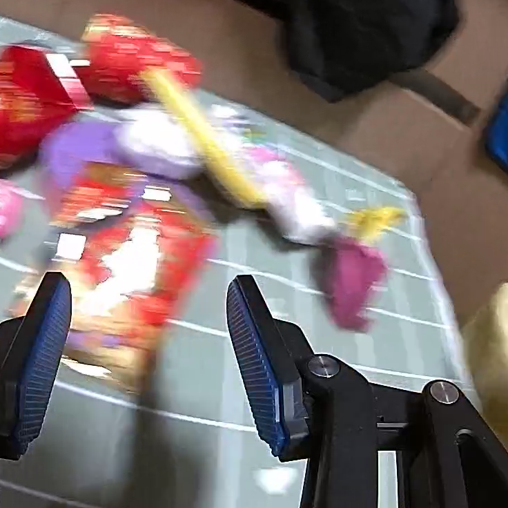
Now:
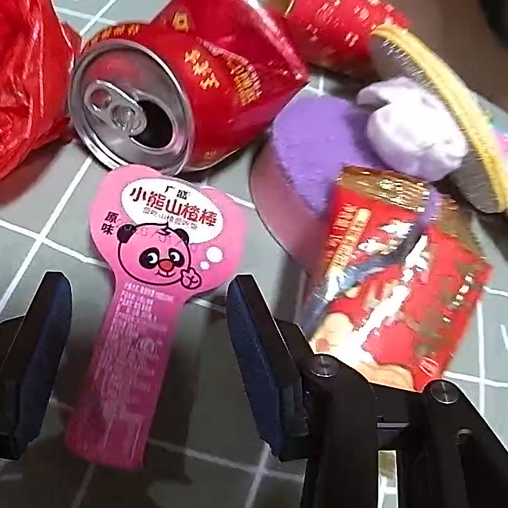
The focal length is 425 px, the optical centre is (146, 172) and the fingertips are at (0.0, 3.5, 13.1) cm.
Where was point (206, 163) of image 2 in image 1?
out of view
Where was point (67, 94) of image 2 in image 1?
out of view
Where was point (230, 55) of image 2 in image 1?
[20, 90]
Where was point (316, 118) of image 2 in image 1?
[85, 135]
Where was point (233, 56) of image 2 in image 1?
[23, 91]
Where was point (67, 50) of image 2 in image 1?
out of view
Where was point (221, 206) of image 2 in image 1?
[2, 190]
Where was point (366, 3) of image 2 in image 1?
[152, 50]
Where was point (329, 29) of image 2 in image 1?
[116, 71]
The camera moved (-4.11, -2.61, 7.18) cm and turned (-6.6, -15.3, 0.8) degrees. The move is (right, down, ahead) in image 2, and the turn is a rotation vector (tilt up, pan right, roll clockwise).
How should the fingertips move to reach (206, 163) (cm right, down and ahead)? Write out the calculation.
In image 1: out of view, so can't triangulate
Depth ~ 14.7 cm
Right of the camera = (x - centre x) * depth / focal length = (206 - 146) * 14.7 / 425 = 2.1 cm
Down from the camera = (y - centre y) * depth / focal length = (163 - 172) * 14.7 / 425 = -0.3 cm
Offset = (right, down, depth) - fingertips = (2.1, -0.3, 14.7) - (0.0, 3.5, 13.1) = (2.1, -3.8, 1.6) cm
Between the fingers? no
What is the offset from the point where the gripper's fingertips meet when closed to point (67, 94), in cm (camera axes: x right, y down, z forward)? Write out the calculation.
In image 1: out of view, so can't triangulate
Depth ~ 14.9 cm
Right of the camera = (x - centre x) * depth / focal length = (67 - 146) * 14.9 / 425 = -2.8 cm
Down from the camera = (y - centre y) * depth / focal length = (94 - 172) * 14.9 / 425 = -2.7 cm
Offset = (right, down, depth) - fingertips = (-2.8, -2.7, 14.9) - (0.0, 3.5, 13.1) = (-2.8, -6.2, 1.8) cm
Between the fingers? no
